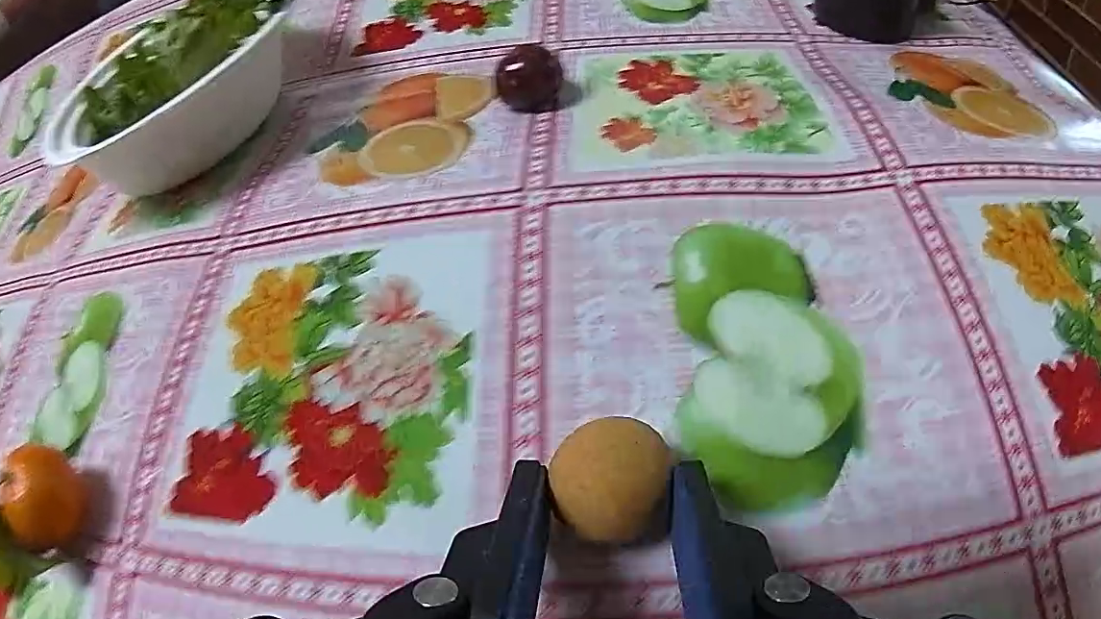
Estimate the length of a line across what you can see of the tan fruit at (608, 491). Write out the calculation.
True size ~ 2.7 cm
Opposite edges: (603, 545), (616, 415)
Size in pixels = sqrt((616 - 603)**2 + (545 - 415)**2) = 131 px
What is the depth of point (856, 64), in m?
0.234
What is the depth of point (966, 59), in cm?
23.6
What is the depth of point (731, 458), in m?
0.133
